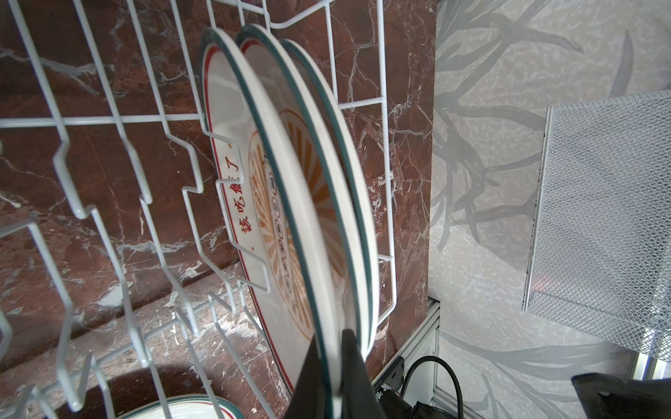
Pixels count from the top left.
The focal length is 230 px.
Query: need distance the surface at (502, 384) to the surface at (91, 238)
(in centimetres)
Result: 85.4
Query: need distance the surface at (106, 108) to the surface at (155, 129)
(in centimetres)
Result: 2.9
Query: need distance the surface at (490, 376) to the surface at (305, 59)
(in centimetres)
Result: 83.5
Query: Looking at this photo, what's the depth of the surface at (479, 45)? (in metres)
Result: 0.505
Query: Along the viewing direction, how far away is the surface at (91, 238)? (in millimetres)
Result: 168
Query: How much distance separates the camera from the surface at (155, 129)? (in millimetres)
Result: 185
